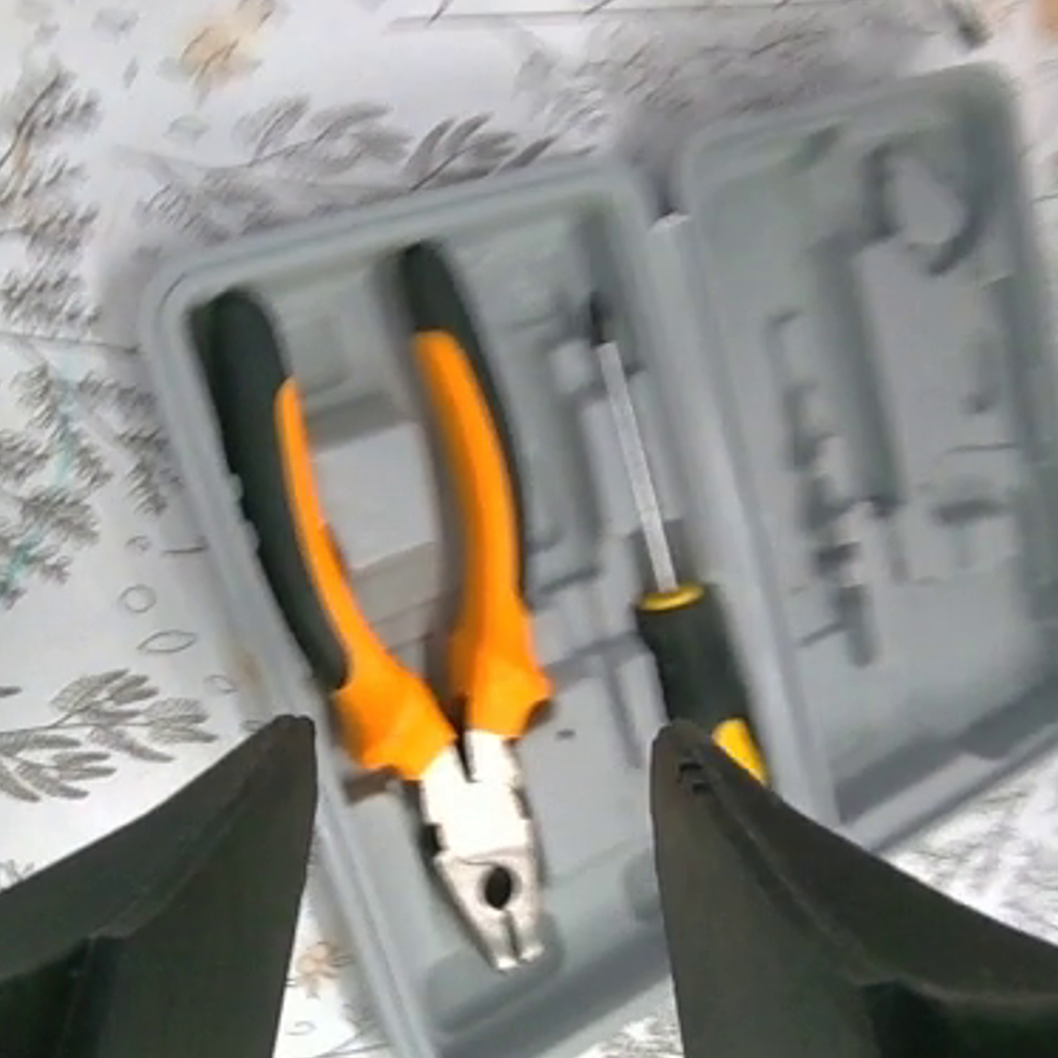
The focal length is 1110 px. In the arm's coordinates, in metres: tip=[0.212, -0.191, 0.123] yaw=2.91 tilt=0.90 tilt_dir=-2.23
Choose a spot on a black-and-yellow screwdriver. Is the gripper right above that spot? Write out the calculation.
Black-and-yellow screwdriver: pixel (685, 636)
Where the gripper would land: (282, 657)
Offset right in the picture ≈ 0.098 m
Offset up in the picture ≈ 0.001 m
Picture right, in the arm's axes = (cos(yaw), sin(yaw)) = (cos(2.91), sin(2.91)) = (-0.973, 0.230)
Picture up, in the arm's axes = (-sin(yaw), cos(yaw)) = (-0.230, -0.973)
Move = offset right × picture right + offset up × picture up = 0.098 × (-0.973, 0.230) + 0.001 × (-0.230, -0.973) = (-0.096, 0.022) m
New position = tip + move = (0.212, -0.191) + (-0.096, 0.022) = (0.116, -0.169) m
Distance to move = √((-0.096)² + 0.022²) = 0.098 m
Lined up (within 0.02 m)? 0.098 ≥ 0.02, so no
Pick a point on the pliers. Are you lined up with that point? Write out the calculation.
Pliers: pixel (395, 727)
Where the gripper would land: (282, 657)
Offset right in the picture ≈ 0.022 m
Offset up in the picture ≈ -0.015 m
Picture right, in the arm's axes = (cos(yaw), sin(yaw)) = (cos(2.91), sin(2.91)) = (-0.973, 0.230)
Picture up, in the arm's axes = (-sin(yaw), cos(yaw)) = (-0.230, -0.973)
Move = offset right × picture right + offset up × picture up = 0.022 × (-0.973, 0.230) + (-0.015) × (-0.230, -0.973) = (-0.018, 0.020) m
New position = tip + move = (0.212, -0.191) + (-0.018, 0.020) = (0.194, -0.171) m
Distance to move = √((-0.018)² + 0.020²) = 0.027 m
Lined up (within 0.02 m)? 0.027 ≥ 0.02, so no
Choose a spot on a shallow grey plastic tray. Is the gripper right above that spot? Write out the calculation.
Shallow grey plastic tray: pixel (900, 429)
Where the gripper would land: (282, 657)
Offset right in the picture ≈ 0.174 m
Offset up in the picture ≈ 0.053 m
Picture right, in the arm's axes = (cos(yaw), sin(yaw)) = (cos(2.91), sin(2.91)) = (-0.973, 0.230)
Picture up, in the arm's axes = (-sin(yaw), cos(yaw)) = (-0.230, -0.973)
Move = offset right × picture right + offset up × picture up = 0.174 × (-0.973, 0.230) + 0.053 × (-0.230, -0.973) = (-0.181, -0.012) m
New position = tip + move = (0.212, -0.191) + (-0.181, -0.012) = (0.031, -0.203) m
Distance to move = √((-0.181)² + (-0.012)²) = 0.181 m
Lined up (within 0.02 m)? 0.181 ≥ 0.02, so no
